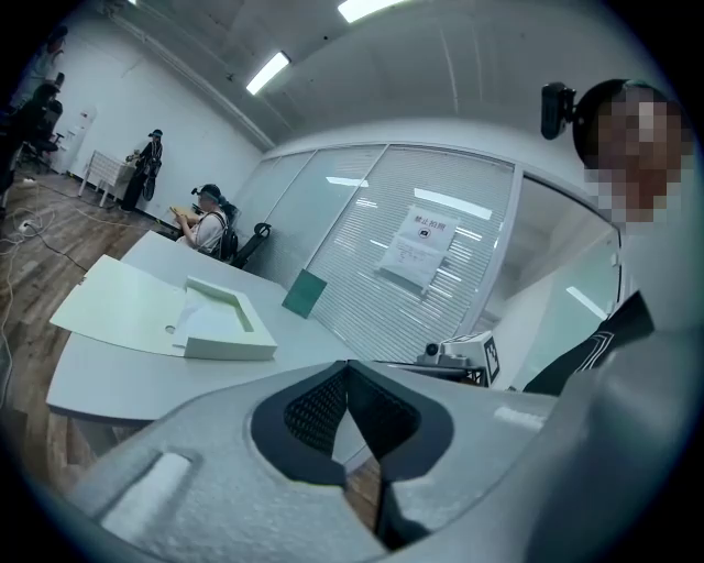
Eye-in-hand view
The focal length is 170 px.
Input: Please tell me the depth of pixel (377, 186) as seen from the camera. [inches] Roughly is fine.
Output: The camera is 48in from pixel (377, 186).
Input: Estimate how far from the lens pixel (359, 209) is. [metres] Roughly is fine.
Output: Close to 1.24m.
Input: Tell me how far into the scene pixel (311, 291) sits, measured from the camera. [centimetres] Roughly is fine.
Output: Maybe 96cm.
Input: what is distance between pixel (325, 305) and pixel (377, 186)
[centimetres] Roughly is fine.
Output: roughly 102cm
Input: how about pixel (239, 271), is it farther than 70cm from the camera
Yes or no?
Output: yes
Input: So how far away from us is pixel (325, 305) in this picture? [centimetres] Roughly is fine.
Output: Around 112cm.
